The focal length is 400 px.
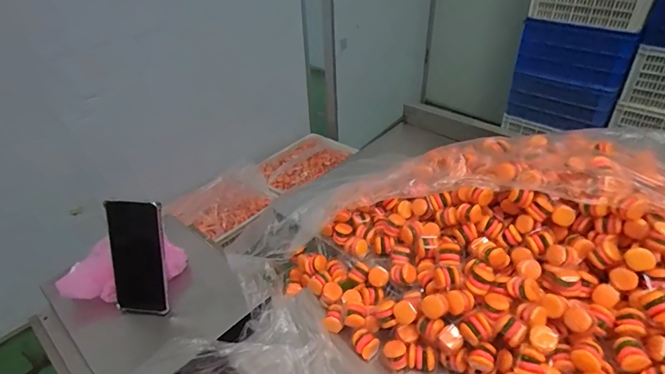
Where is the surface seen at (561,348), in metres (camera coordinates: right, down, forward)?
(0.275, 0.194, 0.482)

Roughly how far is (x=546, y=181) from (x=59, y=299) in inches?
29.04

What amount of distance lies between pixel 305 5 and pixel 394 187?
5.183ft

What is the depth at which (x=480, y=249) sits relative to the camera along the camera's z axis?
1.893 feet

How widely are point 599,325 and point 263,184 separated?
1.385 metres

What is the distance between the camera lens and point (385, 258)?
643 mm

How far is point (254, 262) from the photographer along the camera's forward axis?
0.626 metres

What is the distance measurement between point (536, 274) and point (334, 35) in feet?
5.365

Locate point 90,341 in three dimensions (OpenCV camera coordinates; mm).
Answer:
(-359, 229, 593)

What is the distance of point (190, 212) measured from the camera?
1.513 m

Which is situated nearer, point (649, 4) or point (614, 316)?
point (614, 316)

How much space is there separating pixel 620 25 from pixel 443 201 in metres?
1.619

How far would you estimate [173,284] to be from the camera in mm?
624

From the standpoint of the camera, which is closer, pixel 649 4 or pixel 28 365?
pixel 28 365

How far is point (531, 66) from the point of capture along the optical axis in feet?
6.555

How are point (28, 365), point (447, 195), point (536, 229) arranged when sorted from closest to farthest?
point (536, 229)
point (447, 195)
point (28, 365)

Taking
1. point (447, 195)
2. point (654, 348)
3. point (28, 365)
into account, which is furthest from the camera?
point (28, 365)

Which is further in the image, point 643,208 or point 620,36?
point 620,36

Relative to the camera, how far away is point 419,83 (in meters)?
2.700

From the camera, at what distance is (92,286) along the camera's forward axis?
58.6 centimetres

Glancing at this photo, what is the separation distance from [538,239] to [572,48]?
1.659m

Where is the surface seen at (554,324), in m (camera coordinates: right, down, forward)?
(0.277, 0.172, 0.499)

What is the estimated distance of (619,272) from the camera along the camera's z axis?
0.520 meters
